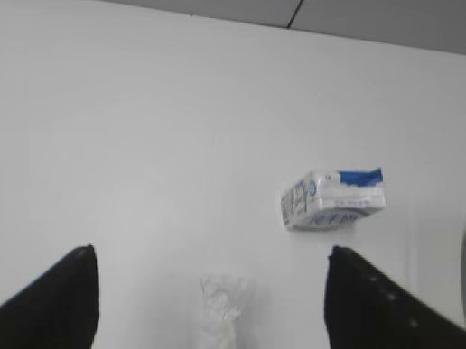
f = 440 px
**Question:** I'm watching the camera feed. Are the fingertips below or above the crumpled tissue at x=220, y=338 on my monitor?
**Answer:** above

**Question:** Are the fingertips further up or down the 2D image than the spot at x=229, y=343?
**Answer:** up

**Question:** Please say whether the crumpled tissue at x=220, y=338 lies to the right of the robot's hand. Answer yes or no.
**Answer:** yes

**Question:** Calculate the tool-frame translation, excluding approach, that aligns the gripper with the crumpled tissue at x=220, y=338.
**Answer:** 1.3 cm right, 23.2 cm down

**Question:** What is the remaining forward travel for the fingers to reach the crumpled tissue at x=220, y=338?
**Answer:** 22.9 cm

